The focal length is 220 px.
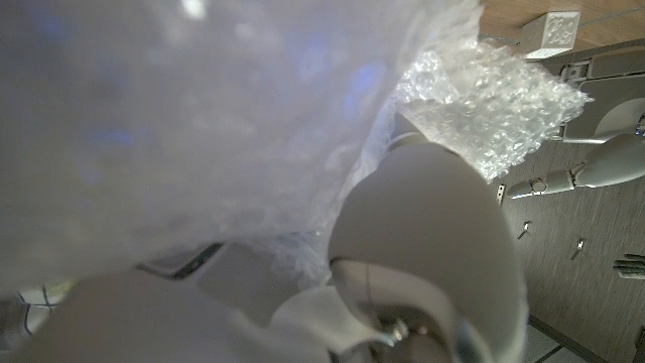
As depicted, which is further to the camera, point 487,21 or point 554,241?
point 554,241

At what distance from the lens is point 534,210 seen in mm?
1716

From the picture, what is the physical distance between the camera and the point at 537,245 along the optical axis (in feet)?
5.615

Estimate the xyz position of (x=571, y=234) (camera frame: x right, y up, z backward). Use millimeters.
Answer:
(1731, -292, -1580)

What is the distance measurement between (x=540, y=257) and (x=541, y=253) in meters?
0.030

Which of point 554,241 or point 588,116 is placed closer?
point 588,116

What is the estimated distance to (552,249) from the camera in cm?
165.2

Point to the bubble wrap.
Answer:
(253,132)

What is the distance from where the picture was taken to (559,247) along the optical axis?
162.7 cm

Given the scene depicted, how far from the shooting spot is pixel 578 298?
5.124 feet

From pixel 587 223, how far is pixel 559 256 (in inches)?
10.64

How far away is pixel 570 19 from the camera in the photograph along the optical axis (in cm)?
38.8

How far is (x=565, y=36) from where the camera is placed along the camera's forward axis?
0.400 metres

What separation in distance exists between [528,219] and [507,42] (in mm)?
1795

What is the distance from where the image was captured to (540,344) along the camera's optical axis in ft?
5.184

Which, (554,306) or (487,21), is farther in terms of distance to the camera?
(554,306)

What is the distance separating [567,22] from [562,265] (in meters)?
1.939

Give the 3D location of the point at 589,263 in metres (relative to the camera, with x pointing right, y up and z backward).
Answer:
(1.785, -0.465, -1.523)
